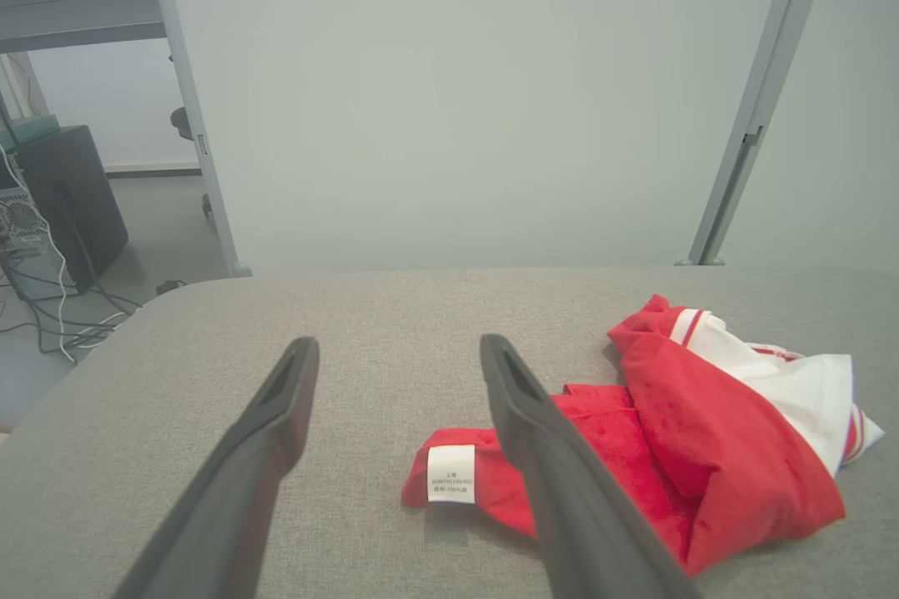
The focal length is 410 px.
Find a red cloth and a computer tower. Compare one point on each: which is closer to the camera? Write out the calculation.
Red cloth: at (723, 477), depth ~ 19.9 cm
Computer tower: at (57, 159), depth ~ 125.4 cm
Comparison: 19.9 < 125.4
Closer to the camera: red cloth
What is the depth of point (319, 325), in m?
0.434
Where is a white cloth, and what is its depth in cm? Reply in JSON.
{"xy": [804, 383], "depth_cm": 26.3}
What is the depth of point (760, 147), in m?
0.734
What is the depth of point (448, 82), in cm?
69.8
